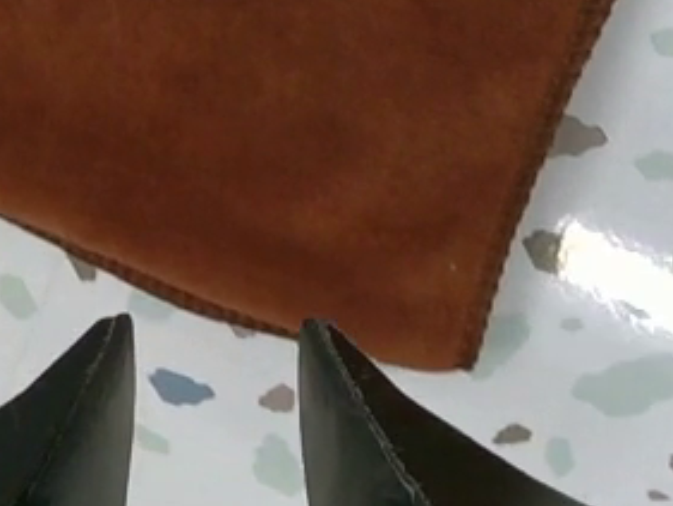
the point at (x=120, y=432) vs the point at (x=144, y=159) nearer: The point at (x=120, y=432)
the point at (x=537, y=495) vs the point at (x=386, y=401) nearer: The point at (x=537, y=495)
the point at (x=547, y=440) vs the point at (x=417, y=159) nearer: The point at (x=417, y=159)
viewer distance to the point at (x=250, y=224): 240 millimetres
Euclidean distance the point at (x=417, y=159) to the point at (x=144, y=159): 69 millimetres
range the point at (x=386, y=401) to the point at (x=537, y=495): 27 millimetres
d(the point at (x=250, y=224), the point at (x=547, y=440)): 100 millimetres
